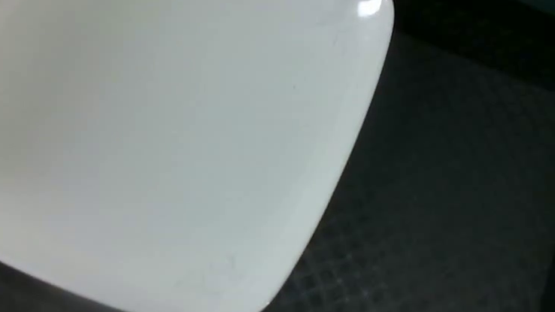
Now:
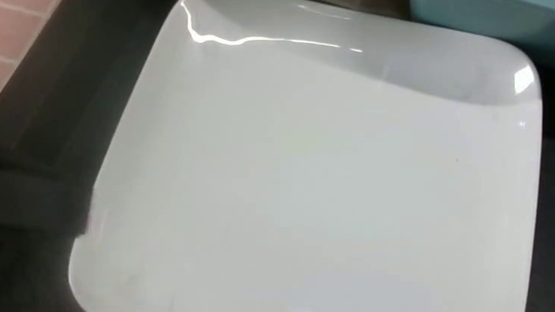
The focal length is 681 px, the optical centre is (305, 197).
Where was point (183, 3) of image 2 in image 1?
out of view
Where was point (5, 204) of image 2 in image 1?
moved
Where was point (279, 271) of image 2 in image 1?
[242, 193]
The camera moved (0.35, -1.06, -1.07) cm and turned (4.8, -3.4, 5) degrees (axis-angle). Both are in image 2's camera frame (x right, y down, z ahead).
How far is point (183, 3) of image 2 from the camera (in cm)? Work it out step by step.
In image 1: out of view, so can't triangulate
Estimated depth ≈ 44.2 cm
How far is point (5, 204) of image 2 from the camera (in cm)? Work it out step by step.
In image 1: it moved, so can't triangulate
Estimated depth ≈ 25.5 cm
